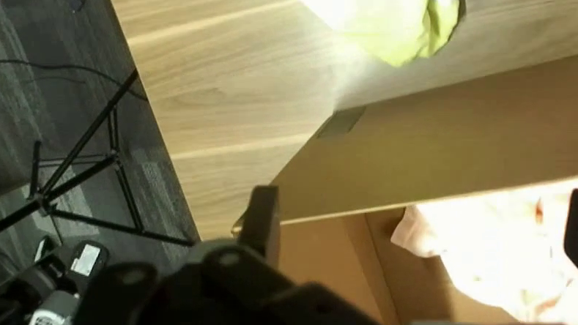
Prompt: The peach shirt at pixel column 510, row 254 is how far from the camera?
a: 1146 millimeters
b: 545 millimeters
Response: b

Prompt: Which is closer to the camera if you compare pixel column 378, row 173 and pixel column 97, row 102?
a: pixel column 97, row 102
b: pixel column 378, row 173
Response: b

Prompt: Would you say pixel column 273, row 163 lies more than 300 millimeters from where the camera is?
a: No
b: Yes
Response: b

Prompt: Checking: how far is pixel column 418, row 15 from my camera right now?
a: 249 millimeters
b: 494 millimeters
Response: b

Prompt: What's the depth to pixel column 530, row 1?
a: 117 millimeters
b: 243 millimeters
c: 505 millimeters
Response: c

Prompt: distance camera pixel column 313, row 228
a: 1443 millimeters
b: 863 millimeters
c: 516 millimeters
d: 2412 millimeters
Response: c

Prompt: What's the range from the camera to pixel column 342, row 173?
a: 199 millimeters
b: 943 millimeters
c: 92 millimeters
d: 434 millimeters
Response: d

